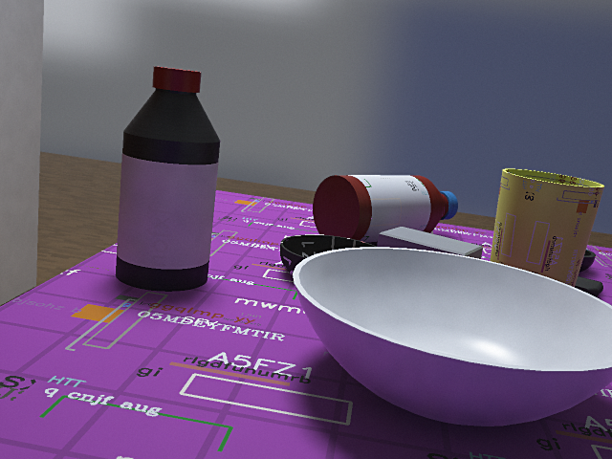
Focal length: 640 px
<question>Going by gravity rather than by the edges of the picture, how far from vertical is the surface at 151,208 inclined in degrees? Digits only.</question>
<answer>0</answer>
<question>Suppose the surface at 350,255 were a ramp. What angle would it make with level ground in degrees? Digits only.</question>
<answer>66</answer>
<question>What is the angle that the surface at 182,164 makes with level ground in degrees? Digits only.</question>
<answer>89</answer>
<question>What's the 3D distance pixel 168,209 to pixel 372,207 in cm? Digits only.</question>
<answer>21.8</answer>
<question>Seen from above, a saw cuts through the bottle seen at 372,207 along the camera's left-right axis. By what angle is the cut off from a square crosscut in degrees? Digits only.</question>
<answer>49</answer>
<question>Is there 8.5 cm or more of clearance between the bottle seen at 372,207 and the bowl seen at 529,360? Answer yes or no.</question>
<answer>Yes</answer>
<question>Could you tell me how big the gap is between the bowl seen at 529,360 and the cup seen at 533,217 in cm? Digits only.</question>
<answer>8.0</answer>
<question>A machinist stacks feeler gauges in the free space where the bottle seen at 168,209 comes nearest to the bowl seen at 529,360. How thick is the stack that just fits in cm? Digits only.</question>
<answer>9.4</answer>
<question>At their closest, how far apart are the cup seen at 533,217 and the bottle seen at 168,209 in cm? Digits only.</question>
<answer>20.8</answer>
